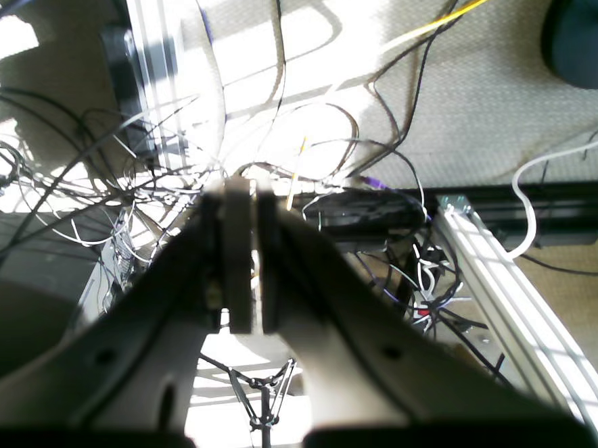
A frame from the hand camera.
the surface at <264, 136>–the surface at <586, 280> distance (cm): 89.8
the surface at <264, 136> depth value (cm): 67.9
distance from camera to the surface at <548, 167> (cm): 80.0
